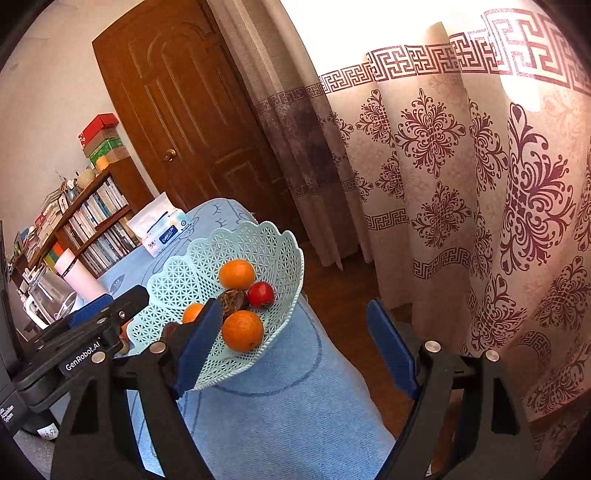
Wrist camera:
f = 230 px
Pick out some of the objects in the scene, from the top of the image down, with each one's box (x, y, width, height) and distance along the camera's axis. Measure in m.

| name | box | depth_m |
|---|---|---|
| brown wooden door | [93, 0, 212, 239] | 0.915 |
| wooden bookshelf | [28, 157, 126, 114] | 0.982 |
| white wipes package | [128, 192, 60, 65] | 0.462 |
| light green plastic basket | [127, 222, 177, 168] | 0.255 |
| orange fruit | [219, 259, 36, 31] | 0.249 |
| red tomato | [247, 281, 28, 27] | 0.224 |
| dark brown wrinkled fruit | [217, 289, 32, 31] | 0.223 |
| orange fruit | [182, 303, 22, 21] | 0.209 |
| orange fruit | [221, 310, 43, 43] | 0.178 |

